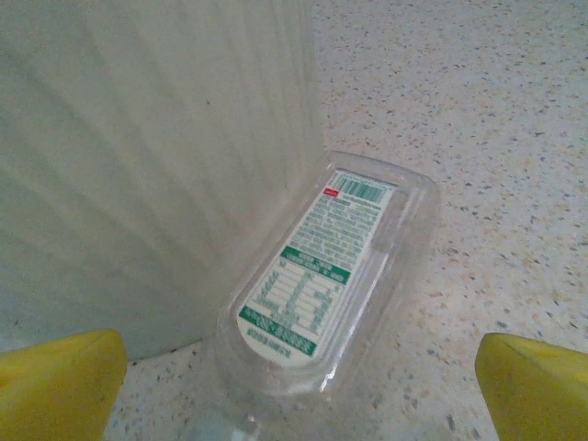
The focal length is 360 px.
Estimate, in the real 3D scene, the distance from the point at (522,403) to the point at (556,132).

Just about 19.6cm.

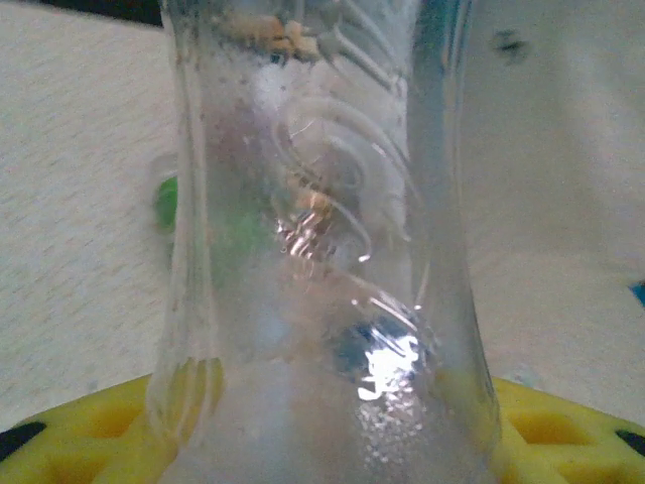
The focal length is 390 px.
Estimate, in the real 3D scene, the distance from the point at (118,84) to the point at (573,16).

Just about 39.2cm.

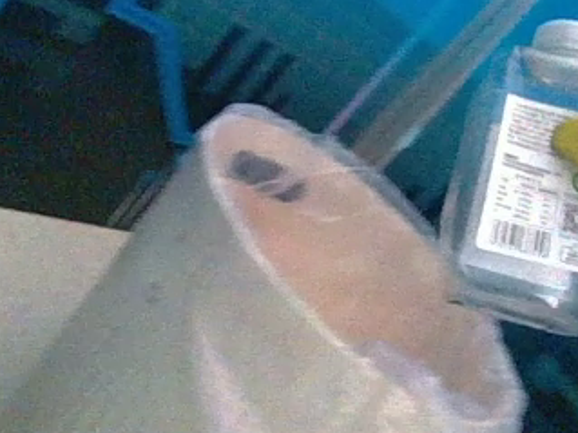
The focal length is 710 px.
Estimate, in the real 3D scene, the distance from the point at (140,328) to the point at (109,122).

Just about 38.3cm.

